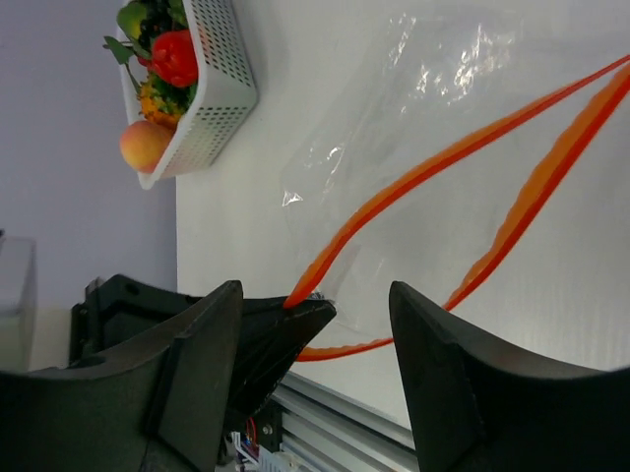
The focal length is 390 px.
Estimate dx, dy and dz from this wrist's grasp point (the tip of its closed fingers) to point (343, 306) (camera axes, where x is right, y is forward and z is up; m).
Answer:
(0.028, 0.277, -0.054)

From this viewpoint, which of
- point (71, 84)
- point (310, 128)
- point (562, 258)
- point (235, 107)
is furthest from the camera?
point (71, 84)

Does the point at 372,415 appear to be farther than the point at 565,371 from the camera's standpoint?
Yes

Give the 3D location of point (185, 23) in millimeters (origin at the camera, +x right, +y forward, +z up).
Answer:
(-169, 485, 276)

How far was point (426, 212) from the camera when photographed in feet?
1.13

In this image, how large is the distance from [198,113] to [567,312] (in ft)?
1.47

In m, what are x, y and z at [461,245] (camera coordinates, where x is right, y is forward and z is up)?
(0.118, 0.319, -0.004)

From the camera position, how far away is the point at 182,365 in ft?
0.28

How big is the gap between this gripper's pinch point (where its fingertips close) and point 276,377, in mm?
100

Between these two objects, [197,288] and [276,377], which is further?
[197,288]

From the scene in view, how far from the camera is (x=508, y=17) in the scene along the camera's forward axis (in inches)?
11.25

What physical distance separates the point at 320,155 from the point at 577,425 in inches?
16.49

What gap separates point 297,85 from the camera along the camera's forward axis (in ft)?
1.56

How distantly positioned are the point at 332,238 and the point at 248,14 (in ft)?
1.21

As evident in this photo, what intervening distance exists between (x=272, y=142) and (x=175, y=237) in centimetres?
41.2

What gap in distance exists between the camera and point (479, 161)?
1.002 ft

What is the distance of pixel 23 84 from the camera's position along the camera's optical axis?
2.108 ft

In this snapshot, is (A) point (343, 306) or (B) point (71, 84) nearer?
(A) point (343, 306)

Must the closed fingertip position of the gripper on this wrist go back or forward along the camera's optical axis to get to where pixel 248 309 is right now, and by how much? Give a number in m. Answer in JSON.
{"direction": "forward", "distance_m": 0.059}

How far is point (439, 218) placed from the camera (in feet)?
1.10

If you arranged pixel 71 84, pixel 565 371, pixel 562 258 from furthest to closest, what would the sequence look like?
1. pixel 71 84
2. pixel 562 258
3. pixel 565 371

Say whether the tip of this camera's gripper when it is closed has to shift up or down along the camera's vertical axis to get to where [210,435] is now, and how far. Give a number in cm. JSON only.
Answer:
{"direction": "down", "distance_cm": 3.6}

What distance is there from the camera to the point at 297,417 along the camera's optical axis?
0.50m

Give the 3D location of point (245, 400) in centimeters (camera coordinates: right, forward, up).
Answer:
(-4.2, 22.0, -9.2)

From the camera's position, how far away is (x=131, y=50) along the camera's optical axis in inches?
23.31

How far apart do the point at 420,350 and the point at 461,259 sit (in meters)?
0.23

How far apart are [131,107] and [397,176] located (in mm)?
517
